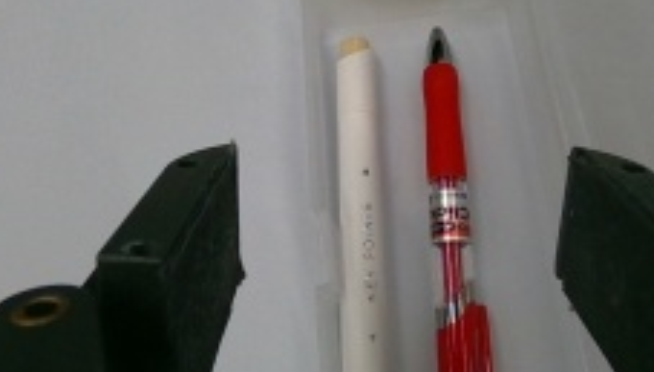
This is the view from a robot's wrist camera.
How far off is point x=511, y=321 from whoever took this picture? 7.0 in.
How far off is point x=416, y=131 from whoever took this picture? 8.0 in.
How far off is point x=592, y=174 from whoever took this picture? 3.5 in.
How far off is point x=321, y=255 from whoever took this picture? 7.6 in.
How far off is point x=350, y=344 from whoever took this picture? 6.7 in.
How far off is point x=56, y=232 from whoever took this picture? 8.3 in.
